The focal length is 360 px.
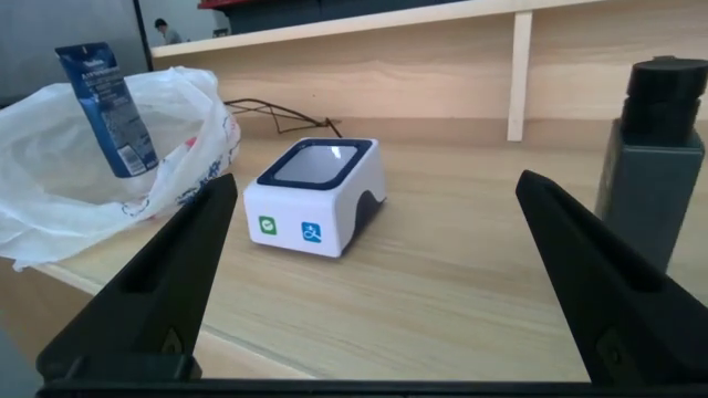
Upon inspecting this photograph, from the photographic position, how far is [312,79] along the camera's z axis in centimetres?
69.5

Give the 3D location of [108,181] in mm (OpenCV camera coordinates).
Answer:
(-365, -27, 545)

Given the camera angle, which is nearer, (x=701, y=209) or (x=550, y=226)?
(x=550, y=226)

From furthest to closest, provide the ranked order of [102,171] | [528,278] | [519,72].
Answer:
[102,171] → [519,72] → [528,278]

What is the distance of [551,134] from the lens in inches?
18.60

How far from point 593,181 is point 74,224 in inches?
21.51

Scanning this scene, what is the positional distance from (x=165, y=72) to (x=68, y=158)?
7.49 inches

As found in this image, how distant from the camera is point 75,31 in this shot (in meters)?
0.79

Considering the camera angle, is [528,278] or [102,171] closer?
[528,278]

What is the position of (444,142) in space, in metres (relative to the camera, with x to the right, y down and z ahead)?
(0.133, -0.082, 0.516)

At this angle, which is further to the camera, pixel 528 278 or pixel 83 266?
pixel 83 266

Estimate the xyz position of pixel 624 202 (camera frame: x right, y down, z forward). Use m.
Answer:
(0.153, 0.002, 0.200)

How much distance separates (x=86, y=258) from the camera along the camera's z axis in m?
0.37

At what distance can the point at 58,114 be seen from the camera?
496 mm

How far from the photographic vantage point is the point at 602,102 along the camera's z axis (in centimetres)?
47.1

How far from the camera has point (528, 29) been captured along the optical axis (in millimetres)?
421

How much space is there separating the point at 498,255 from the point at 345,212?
0.12m

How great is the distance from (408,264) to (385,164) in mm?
213

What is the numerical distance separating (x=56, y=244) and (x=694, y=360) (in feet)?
1.54

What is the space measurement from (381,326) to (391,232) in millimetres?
109

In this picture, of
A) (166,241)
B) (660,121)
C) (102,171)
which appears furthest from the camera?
(102,171)

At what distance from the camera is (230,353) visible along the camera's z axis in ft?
0.81

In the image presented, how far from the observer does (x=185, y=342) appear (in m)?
0.08
